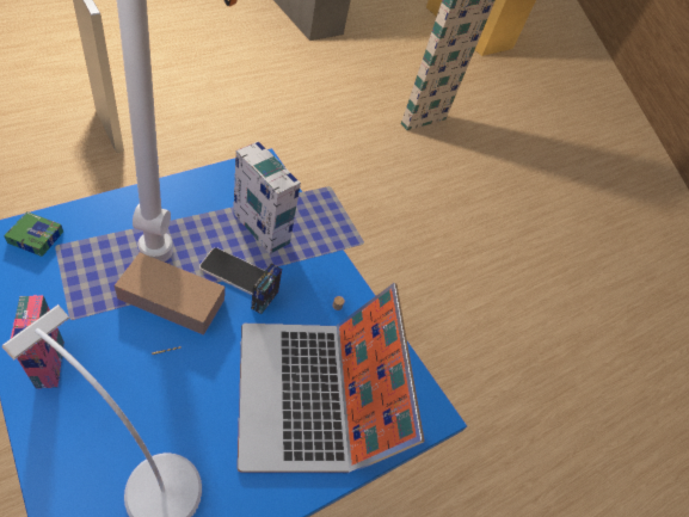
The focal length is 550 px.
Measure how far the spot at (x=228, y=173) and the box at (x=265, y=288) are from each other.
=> ~0.432m
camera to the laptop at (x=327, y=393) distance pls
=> ~1.061m
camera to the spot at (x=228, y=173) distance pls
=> ~1.390m
